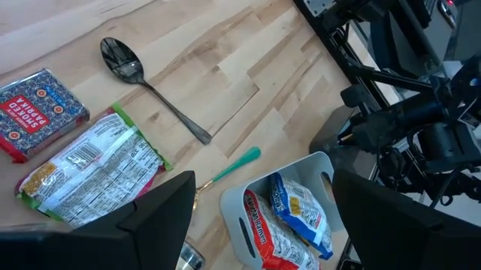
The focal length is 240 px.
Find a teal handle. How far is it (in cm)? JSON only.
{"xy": [251, 156], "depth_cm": 43.0}
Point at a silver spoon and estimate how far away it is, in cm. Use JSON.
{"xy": [121, 59], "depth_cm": 32.4}
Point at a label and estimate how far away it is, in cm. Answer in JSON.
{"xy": [17, 107], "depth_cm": 24.1}
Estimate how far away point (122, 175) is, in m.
0.29
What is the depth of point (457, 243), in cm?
5.2
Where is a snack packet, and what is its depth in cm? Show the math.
Location: (296, 206)
Opposite edges: (270, 181), (330, 238)
Apparent size = √((330 - 270)² + (238 - 181)²) = 83 px
Real size ≈ 11.9 cm
Depth = focal length · real size / apparent size = 240 · 11.9 / 83 = 34.4 cm
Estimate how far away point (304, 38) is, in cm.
59.8
